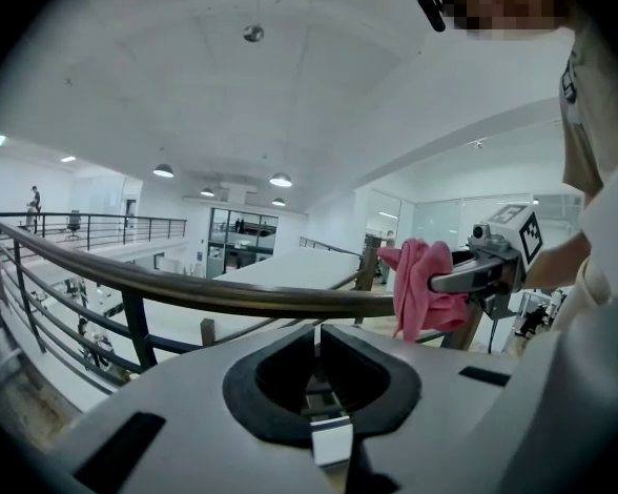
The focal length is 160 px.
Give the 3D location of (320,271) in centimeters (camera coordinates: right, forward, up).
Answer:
(14.4, 207.1, -32.6)

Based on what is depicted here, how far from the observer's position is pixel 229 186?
5894mm

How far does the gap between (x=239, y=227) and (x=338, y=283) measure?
24.249 ft

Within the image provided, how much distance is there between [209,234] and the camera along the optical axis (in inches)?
306.40

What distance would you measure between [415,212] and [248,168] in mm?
6090

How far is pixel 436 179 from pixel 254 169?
6.131m

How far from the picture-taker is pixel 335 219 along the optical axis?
167.52 inches

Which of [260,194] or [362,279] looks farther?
[260,194]

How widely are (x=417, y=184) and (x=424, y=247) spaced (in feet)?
14.473

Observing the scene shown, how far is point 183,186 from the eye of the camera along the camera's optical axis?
19.425 feet

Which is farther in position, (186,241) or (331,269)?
(186,241)

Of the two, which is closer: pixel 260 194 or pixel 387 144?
pixel 387 144

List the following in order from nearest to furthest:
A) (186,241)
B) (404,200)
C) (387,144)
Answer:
(387,144)
(404,200)
(186,241)

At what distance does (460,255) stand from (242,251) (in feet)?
28.937

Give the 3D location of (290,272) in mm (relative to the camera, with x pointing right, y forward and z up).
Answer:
(-236, 2015, -330)

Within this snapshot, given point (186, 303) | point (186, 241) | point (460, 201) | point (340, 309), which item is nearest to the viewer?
point (186, 303)

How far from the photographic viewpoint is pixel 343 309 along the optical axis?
1.467 ft

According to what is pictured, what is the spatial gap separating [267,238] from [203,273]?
3903 mm

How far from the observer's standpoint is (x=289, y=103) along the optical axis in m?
2.606

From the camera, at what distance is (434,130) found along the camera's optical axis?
1.054m

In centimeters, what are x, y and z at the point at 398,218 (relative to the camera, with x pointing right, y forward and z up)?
(218.1, 350.4, 71.0)

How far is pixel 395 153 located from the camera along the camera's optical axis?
1.622m

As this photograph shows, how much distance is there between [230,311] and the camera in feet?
1.213
